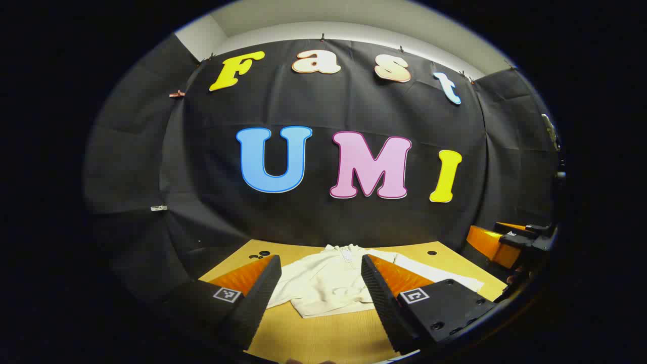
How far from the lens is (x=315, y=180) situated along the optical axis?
68.0 centimetres

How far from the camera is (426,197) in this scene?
26.16 inches

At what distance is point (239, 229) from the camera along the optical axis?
2.508ft

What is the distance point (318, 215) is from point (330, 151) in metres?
0.32

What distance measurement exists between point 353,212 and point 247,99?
0.79 meters

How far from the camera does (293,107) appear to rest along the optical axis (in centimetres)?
62.7

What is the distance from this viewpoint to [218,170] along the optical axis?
666mm

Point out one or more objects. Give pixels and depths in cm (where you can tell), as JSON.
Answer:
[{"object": "wooden table", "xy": [323, 333]}, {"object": "white garment", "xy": [323, 283], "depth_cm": 46.8}]

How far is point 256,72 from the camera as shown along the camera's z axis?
580 millimetres

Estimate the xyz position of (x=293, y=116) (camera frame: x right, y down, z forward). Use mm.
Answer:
(-129, -343, 633)

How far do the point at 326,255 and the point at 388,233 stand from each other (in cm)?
32.6

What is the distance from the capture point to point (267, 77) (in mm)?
590

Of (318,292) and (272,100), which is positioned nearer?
(318,292)

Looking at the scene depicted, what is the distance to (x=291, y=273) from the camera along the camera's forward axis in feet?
1.77

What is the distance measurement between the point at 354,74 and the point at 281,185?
69.6 cm

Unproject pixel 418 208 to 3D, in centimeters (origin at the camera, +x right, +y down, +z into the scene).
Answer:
(45.8, 12.5, 67.9)

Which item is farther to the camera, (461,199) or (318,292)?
(461,199)
